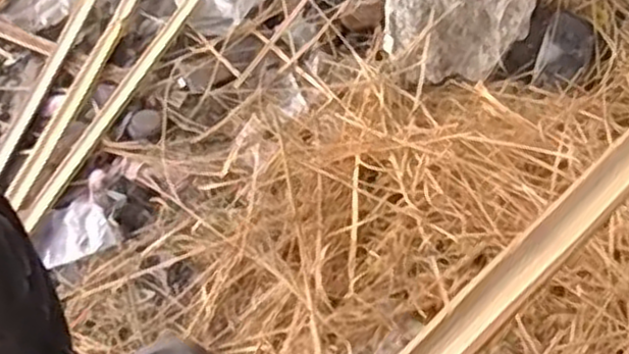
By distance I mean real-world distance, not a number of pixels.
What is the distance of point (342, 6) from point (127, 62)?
314 mm

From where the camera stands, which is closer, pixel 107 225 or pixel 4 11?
pixel 107 225

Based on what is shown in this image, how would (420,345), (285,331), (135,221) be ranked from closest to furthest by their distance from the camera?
(420,345)
(285,331)
(135,221)

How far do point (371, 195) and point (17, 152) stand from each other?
45.6cm

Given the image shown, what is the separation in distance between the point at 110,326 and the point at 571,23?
71.2cm

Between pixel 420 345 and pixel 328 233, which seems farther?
pixel 328 233

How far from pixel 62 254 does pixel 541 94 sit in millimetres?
637

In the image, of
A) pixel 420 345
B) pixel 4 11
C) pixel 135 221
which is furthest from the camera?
pixel 4 11

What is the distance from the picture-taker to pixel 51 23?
1.159 meters

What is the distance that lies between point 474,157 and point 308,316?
11.03 inches

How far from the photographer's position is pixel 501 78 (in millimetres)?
1036

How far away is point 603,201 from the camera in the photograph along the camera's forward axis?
37.4cm

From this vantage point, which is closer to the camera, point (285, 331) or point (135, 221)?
point (285, 331)

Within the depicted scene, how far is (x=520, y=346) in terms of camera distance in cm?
85.0

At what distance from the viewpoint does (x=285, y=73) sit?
1075mm

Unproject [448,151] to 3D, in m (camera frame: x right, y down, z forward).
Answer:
(0.170, -0.032, 0.941)

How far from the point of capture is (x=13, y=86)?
109.9 centimetres

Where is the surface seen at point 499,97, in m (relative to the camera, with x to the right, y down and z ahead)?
(0.255, -0.109, 1.010)

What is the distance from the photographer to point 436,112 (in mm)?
1013

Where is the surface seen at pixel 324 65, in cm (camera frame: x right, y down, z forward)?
(1.6, -16.1, 109.2)

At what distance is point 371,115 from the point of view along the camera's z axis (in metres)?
0.999

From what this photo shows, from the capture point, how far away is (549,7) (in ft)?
3.646

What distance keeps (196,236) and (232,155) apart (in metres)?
0.116
